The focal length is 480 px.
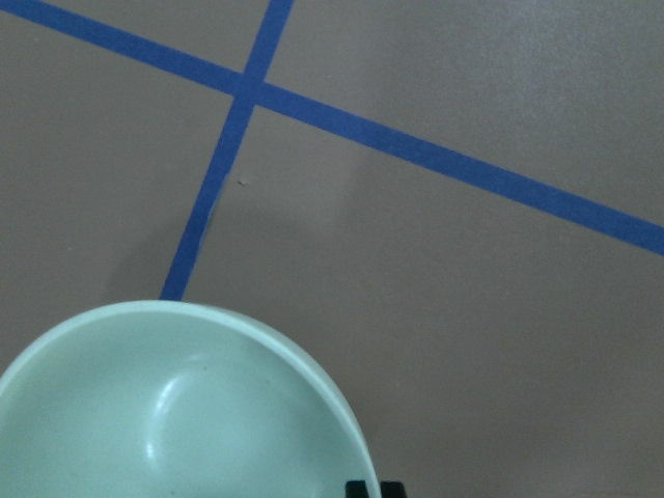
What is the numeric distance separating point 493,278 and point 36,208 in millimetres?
205

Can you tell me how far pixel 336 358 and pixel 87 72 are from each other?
0.553 ft

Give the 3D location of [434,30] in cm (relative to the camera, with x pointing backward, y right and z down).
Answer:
(-19.1, 4.1, -8.7)

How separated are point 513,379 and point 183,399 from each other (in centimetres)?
13.2

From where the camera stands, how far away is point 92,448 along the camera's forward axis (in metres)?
0.179

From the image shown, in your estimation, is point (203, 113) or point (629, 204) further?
point (203, 113)

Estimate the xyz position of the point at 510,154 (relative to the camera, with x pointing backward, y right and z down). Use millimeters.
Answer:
(-188, 70, -37)

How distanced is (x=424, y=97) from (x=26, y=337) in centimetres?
20.9

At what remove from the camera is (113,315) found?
16.2 centimetres

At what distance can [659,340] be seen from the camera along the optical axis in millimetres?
182

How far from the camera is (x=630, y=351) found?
0.602ft

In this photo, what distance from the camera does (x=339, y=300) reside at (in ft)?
0.656

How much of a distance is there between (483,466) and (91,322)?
159 millimetres

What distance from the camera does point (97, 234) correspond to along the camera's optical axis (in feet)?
0.708

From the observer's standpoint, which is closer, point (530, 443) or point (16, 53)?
point (530, 443)

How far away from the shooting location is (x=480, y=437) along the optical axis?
0.193 m

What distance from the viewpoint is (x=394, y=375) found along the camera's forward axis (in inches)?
7.77

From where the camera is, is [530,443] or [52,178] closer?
[530,443]

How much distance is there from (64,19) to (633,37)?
23.9 centimetres

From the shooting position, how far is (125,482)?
0.185m

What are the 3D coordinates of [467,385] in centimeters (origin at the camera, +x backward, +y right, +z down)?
(-19.3, 5.5, 5.6)
